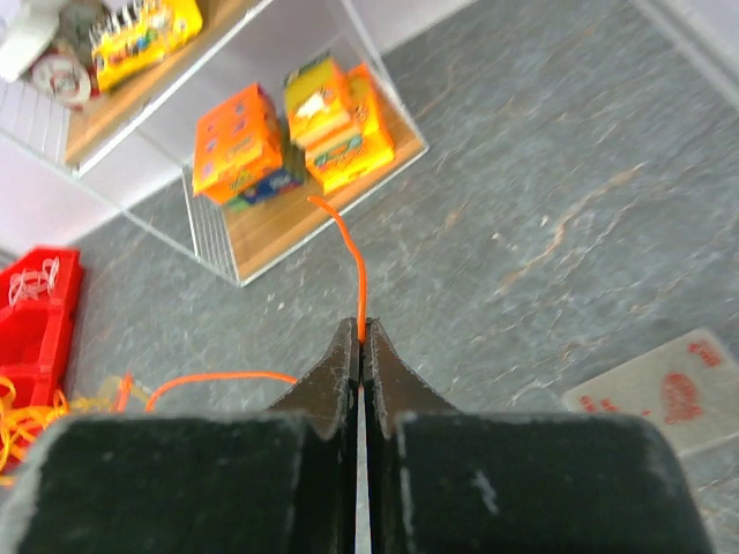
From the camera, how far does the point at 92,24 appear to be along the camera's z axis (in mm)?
417

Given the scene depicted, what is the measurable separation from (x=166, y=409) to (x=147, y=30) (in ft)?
1.409

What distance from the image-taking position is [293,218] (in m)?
0.591

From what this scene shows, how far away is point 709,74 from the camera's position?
0.423m

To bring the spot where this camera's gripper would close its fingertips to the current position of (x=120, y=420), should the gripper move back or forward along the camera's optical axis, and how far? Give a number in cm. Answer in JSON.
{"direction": "back", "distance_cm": 11.5}

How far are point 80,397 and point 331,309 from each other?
445 millimetres

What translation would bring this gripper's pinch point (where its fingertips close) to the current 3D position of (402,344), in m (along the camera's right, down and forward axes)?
(0.037, 0.049, 0.304)

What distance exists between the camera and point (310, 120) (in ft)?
1.686

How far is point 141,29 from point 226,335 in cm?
34.6

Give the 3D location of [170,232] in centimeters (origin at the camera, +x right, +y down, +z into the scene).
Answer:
(-32.5, -7.4, 74.1)

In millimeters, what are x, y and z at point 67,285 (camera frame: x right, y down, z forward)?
(-510, 14, 760)

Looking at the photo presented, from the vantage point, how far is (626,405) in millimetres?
317

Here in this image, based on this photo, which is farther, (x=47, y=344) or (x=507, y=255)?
(x=47, y=344)

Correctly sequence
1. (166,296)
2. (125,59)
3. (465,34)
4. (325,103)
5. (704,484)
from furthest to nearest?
1. (166,296)
2. (465,34)
3. (325,103)
4. (125,59)
5. (704,484)

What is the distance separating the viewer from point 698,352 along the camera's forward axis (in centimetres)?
30.9

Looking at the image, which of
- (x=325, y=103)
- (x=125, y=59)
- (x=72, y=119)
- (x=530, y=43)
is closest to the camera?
(x=125, y=59)

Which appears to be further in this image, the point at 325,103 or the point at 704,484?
the point at 325,103

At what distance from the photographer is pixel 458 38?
608 millimetres

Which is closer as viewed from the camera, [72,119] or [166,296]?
[72,119]

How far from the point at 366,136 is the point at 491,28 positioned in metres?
0.236

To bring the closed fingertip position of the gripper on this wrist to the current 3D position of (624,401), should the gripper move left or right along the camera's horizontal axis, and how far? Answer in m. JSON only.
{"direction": "right", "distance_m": 0.185}

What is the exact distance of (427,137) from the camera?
1.823 ft

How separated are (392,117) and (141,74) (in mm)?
291

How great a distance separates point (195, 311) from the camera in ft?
2.057

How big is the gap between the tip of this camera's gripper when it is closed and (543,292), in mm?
304

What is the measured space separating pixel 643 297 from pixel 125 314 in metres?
0.696

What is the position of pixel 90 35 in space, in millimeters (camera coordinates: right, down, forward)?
(-246, -216, 397)
